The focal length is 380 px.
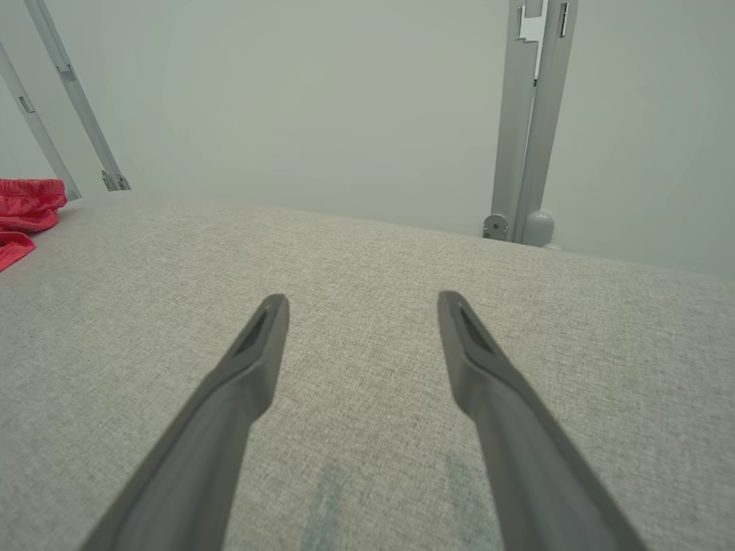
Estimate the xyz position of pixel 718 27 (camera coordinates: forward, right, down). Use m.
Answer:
(0.373, 0.352, -0.249)

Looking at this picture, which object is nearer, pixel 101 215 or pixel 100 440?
pixel 100 440

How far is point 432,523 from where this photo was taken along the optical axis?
12.9 centimetres

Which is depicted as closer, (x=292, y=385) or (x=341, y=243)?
(x=292, y=385)

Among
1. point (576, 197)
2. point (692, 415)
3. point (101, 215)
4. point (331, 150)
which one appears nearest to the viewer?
point (692, 415)

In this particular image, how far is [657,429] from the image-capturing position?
0.498 feet

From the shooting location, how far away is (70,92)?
0.85 m

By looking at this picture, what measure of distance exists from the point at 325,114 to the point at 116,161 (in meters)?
0.71

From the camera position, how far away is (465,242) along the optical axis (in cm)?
29.6

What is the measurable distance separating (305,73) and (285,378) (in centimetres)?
55.7

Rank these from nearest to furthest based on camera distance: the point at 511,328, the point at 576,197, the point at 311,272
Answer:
1. the point at 511,328
2. the point at 311,272
3. the point at 576,197

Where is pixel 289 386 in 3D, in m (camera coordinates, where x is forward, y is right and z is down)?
(0.181, -0.038, 0.054)

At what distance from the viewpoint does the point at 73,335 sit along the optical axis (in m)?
0.23

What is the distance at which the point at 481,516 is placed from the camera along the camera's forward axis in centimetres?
13.0

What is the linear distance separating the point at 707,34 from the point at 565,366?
433 mm

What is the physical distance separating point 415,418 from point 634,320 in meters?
0.14

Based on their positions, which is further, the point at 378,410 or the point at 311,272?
the point at 311,272

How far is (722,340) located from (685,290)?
4.9cm

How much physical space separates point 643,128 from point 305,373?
49.6 cm

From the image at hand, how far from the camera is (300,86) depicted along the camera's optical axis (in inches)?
24.04

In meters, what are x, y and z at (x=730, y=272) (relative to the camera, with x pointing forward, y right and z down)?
(0.484, 0.460, -0.003)

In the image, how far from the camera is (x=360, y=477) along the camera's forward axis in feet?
0.47

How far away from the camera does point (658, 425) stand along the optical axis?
15.3 centimetres
